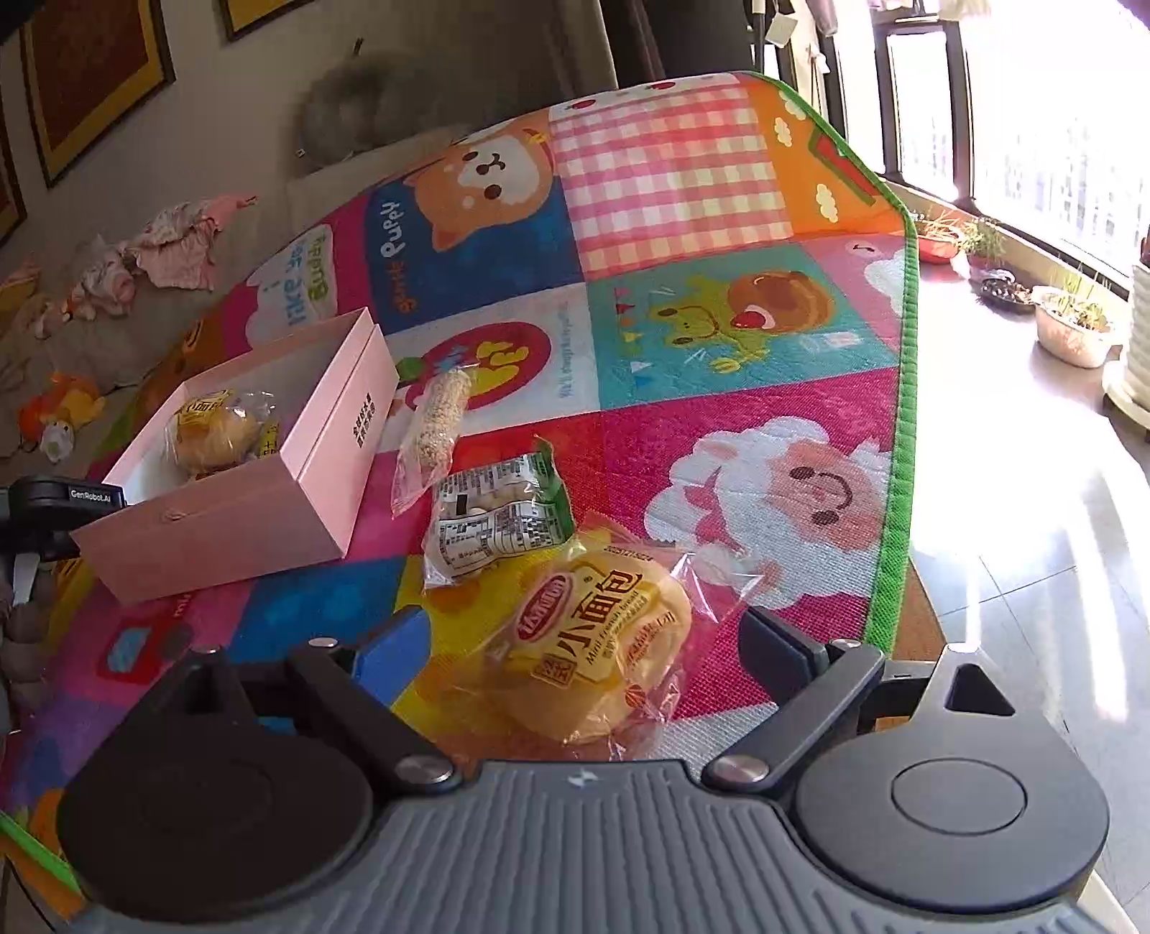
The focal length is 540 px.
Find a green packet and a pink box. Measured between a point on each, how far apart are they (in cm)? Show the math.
Green packet: at (509, 507), depth ≈ 23.6 cm
Pink box: at (285, 510), depth ≈ 23.9 cm
Difference in the image plane ≈ 11.5 cm
Depth difference = 23.9 - 23.6 = 0.3 cm
Distance = √(difference in the image plane² + depth difference²) = √(11.5² + 0.3²) = 11.5 cm
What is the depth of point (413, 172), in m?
0.475
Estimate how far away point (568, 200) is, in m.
0.436
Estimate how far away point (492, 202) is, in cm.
44.2
